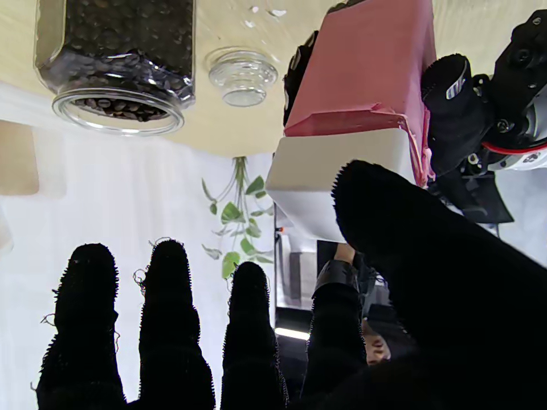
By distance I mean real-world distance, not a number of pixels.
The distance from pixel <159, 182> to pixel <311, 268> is 271 centimeters.
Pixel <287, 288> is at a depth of 343 centimeters.
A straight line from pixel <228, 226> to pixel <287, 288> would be 254 centimeters long.
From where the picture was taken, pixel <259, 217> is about 116 centimeters away.
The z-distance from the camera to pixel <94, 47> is 19 centimeters.
